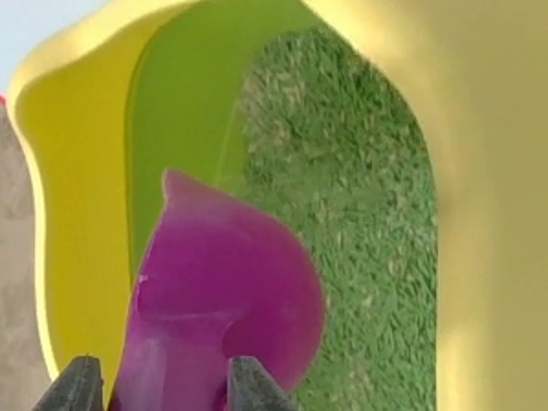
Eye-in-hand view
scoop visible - Yes.
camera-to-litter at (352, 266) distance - 404 mm.
